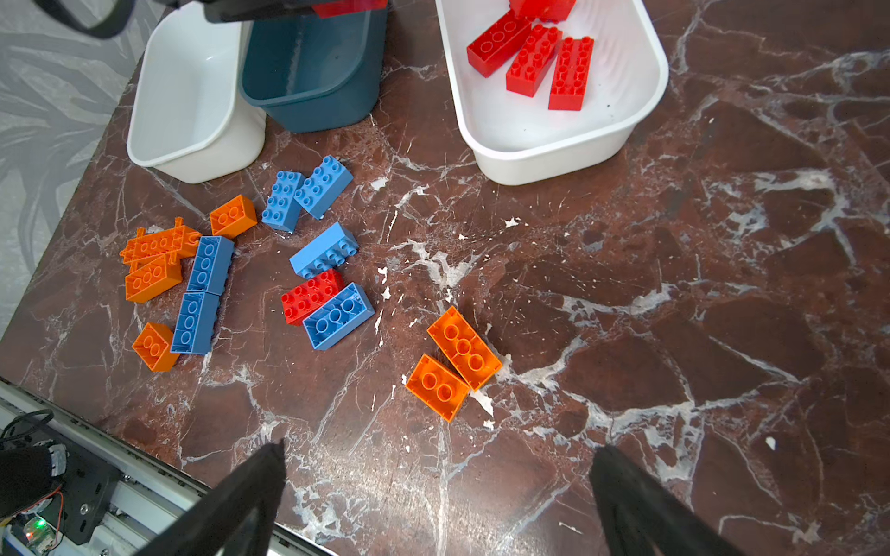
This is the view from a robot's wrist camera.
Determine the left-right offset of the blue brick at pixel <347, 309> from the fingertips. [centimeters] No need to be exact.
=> Something like 8cm to the left.
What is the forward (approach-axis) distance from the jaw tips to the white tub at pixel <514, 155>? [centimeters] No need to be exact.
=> It's 20cm.
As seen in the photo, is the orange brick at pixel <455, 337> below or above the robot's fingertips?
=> In the photo, the orange brick at pixel <455, 337> is above the robot's fingertips.
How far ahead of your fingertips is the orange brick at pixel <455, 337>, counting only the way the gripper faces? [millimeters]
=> Looks like 160mm.
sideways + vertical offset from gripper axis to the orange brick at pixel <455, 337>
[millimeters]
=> The gripper should go 22mm to the right and 76mm down.
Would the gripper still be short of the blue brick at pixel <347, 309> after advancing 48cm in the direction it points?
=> No
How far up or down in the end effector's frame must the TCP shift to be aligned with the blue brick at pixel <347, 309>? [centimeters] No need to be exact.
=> The up/down offset of the blue brick at pixel <347, 309> from the tool axis, in the tool frame, is 8cm down.
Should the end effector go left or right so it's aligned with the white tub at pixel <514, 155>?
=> From what I can see, right.
